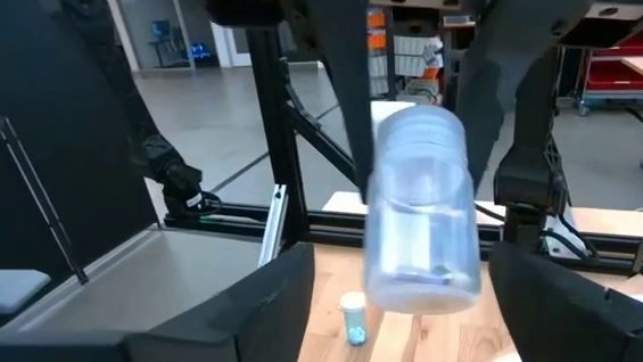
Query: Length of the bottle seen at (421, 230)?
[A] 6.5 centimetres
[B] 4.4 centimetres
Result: A
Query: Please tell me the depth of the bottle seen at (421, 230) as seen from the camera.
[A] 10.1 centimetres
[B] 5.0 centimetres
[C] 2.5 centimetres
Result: A
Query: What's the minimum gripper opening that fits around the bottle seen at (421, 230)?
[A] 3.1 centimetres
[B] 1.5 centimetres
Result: A
